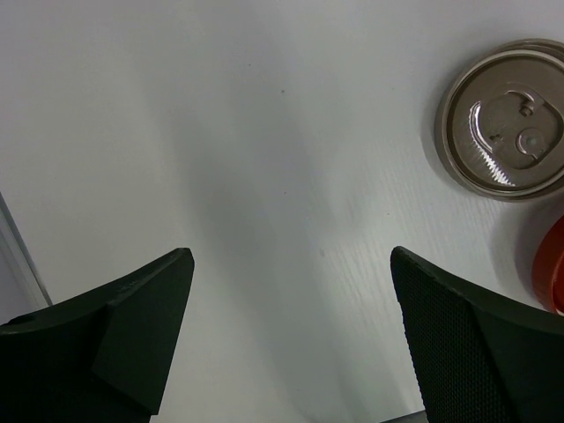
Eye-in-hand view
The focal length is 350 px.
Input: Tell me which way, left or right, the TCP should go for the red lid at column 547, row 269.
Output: Going by the photo, right.
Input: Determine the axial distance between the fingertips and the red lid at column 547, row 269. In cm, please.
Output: 4.6 centimeters along the approach axis.
